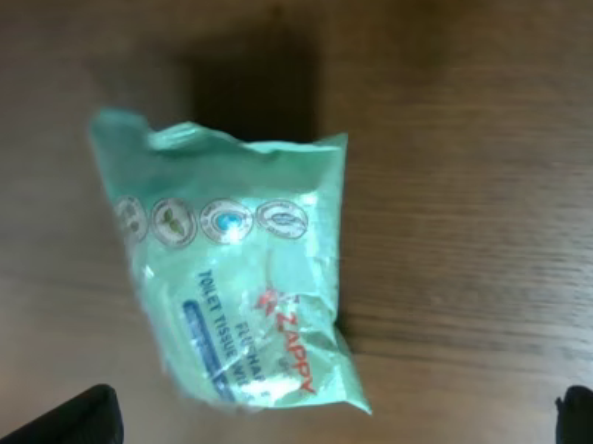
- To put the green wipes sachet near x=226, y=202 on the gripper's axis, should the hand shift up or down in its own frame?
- Move up.
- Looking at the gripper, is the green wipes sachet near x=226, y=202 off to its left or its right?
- My answer: left.
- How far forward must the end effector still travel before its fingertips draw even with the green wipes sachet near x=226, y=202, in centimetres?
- Estimated 3.7 cm.
